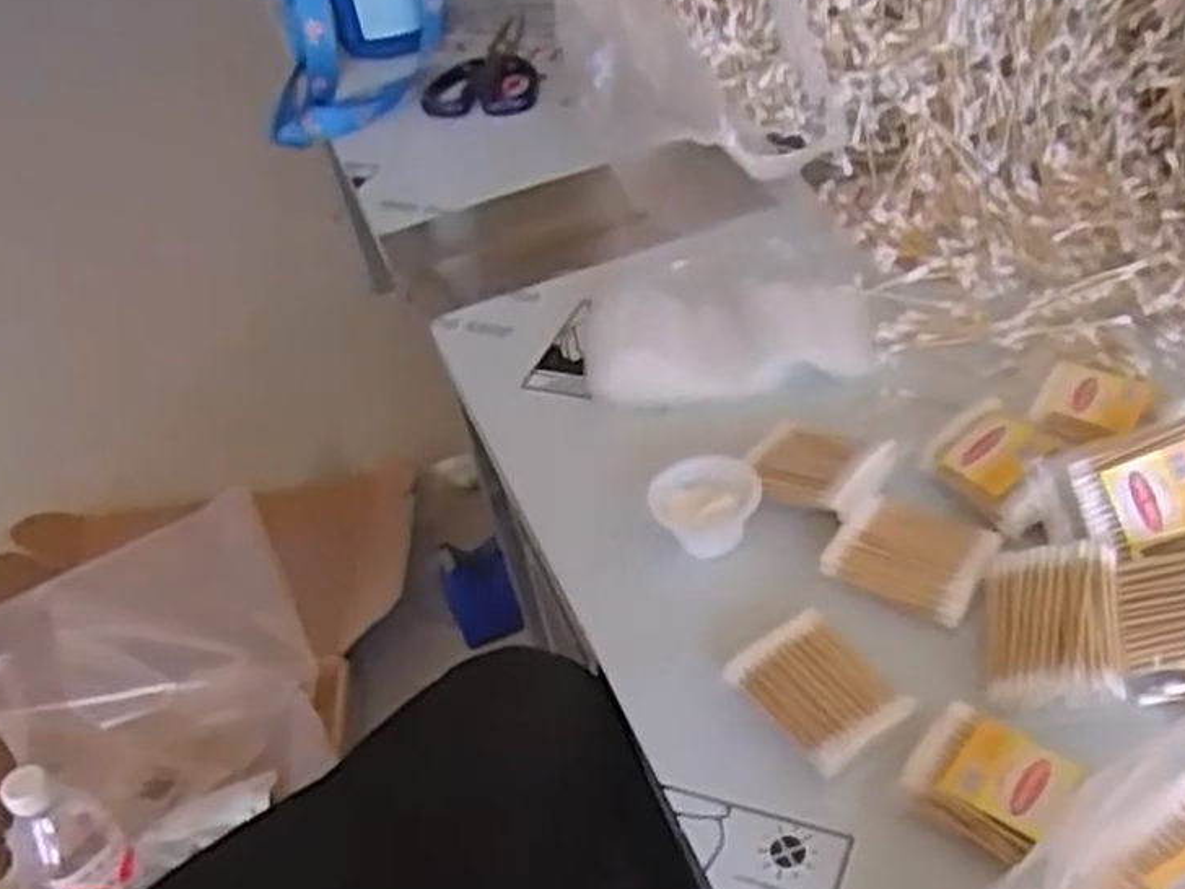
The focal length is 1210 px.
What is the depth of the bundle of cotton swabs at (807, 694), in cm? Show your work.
Opposite edges: (763, 635), (874, 743)
Actual size ≈ 6.7 cm
Apparent size = √((874 - 763)² + (743 - 635)²) = 155 px
Distance from the camera = focal length × actual size / apparent size = 1210 × 6.7 / 155 = 52.3 cm
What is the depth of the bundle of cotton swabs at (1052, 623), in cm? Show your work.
Opposite edges: (1050, 545), (1050, 702)
Actual size ≈ 6.8 cm
Apparent size = 702 - 545 = 157 px
Distance from the camera = focal length × actual size / apparent size = 1210 × 6.8 / 157 = 52.4 cm
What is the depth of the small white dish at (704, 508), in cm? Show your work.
Opposite edges: (646, 501), (761, 501)
Actual size ≈ 5.7 cm
Apparent size = 761 - 646 = 115 px
Distance from the camera = focal length × actual size / apparent size = 1210 × 5.7 / 115 = 60.0 cm
